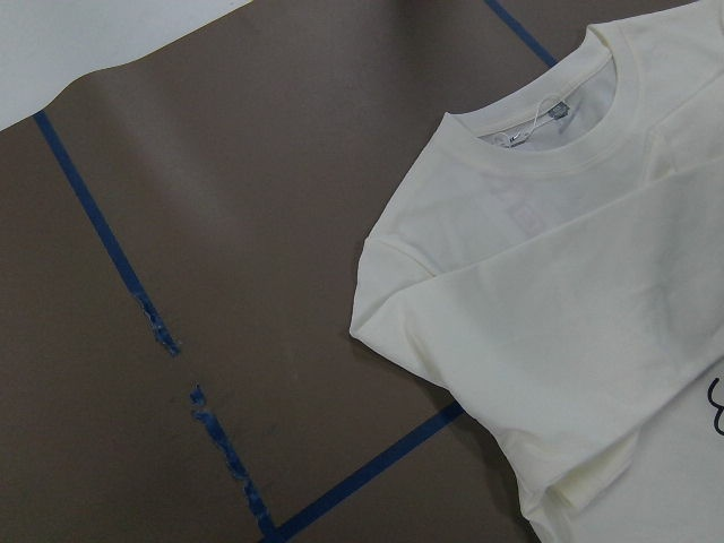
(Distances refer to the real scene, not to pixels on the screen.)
[request] How far does the point at (x=284, y=298) sit from the point at (x=100, y=88)?
[reply] 25.7 centimeters
[request] What's the camera's distance to the point at (x=100, y=88)?
[reply] 46.0 centimeters
[request] Report the depth value at the point at (x=264, y=520).
[reply] 34.5 centimeters
[request] depth from camera for the point at (x=284, y=298)
[reply] 39.5 centimeters
